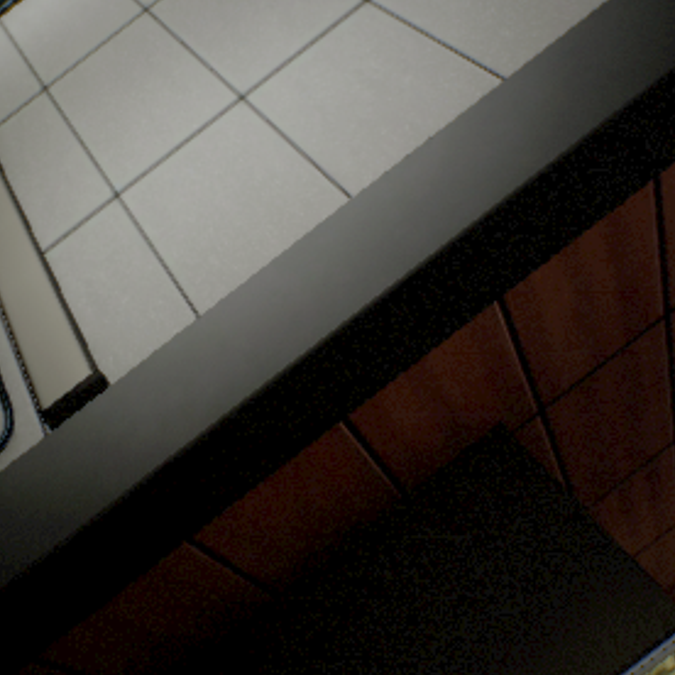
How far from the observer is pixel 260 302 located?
1.87 meters

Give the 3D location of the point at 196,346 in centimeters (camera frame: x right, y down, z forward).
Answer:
(-35, 2, 187)

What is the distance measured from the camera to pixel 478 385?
7.54 feet

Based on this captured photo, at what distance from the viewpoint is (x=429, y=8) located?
7.32 feet

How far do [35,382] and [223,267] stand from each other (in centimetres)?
57

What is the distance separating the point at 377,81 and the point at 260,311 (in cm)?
77

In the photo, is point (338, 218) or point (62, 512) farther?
point (338, 218)

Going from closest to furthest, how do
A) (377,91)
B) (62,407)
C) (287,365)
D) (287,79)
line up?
(287,365) < (62,407) < (377,91) < (287,79)

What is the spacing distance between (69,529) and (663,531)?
3386mm

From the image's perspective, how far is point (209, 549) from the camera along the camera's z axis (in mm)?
2102

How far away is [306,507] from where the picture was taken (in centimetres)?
223

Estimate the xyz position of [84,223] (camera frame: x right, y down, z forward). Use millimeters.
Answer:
(-783, -350, 2291)

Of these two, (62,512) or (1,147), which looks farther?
(1,147)

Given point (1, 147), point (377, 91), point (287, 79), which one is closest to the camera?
point (377, 91)

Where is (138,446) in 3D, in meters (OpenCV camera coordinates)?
(-0.47, 0.25, 1.78)

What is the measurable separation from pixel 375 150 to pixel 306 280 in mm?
426

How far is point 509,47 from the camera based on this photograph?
2.04 meters

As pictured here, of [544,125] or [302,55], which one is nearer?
[544,125]

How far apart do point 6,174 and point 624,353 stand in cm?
216

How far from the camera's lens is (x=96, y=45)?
9.19 ft

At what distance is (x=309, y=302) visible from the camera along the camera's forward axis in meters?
1.82

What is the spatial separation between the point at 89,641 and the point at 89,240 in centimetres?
111

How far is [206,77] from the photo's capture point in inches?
96.4
